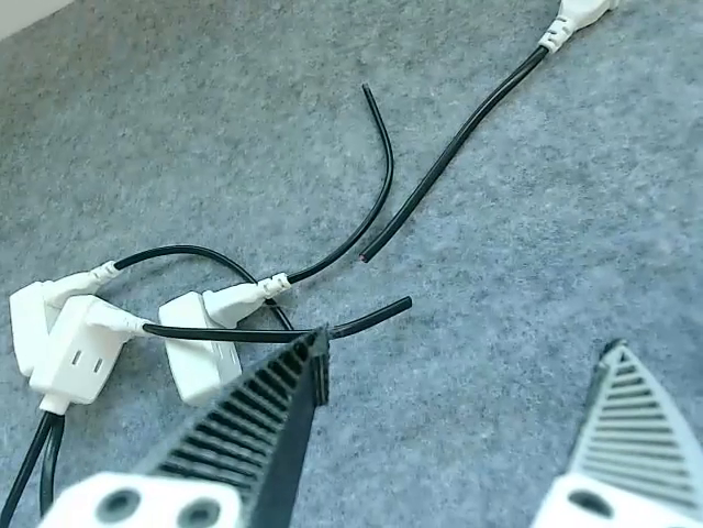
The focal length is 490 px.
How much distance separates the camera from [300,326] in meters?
0.229

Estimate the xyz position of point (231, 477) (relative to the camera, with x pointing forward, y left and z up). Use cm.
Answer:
(8.2, 2.0, -3.5)

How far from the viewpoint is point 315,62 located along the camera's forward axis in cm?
28.1

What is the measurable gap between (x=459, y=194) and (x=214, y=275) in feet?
0.426

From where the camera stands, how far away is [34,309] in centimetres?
25.8

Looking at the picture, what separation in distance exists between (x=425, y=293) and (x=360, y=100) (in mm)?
112

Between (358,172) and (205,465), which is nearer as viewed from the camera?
(205,465)

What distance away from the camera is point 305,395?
0.114 metres

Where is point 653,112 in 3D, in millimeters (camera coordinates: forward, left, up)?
(203, -123, 62)

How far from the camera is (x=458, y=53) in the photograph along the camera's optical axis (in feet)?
0.810

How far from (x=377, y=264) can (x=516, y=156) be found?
0.077m

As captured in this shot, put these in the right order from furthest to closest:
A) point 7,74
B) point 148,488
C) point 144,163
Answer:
point 7,74
point 144,163
point 148,488

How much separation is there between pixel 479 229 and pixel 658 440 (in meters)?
0.135

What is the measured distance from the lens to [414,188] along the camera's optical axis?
0.231 meters

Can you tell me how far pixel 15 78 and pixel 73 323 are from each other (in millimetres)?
265

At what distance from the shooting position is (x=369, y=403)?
0.206m

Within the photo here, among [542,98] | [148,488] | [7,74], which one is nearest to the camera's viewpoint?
[148,488]

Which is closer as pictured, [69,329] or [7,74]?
[69,329]

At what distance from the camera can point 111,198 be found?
306 millimetres

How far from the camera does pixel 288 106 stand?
0.910 ft

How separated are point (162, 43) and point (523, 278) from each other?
0.939ft

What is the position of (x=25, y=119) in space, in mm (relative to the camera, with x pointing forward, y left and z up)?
(368, 240, 108)

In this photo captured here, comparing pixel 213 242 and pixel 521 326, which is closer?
pixel 521 326
